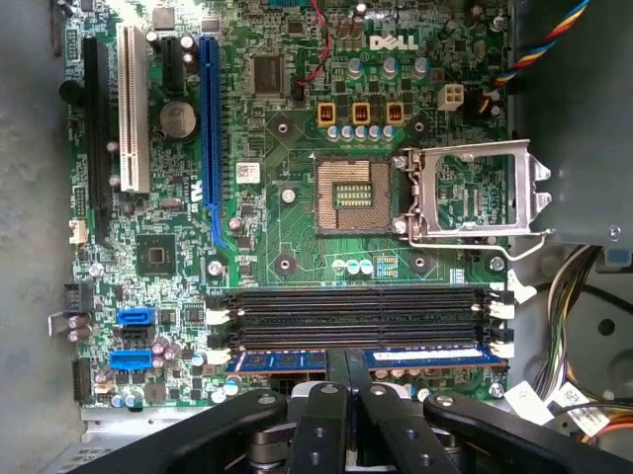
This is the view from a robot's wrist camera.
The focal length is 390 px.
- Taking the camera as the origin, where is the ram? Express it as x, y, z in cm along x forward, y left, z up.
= (19.3, -5.8, -5.7)
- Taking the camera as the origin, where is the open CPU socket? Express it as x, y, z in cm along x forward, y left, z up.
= (21.6, -1.8, 2.7)
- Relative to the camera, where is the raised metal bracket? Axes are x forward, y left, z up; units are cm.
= (21.7, -8.6, 2.7)
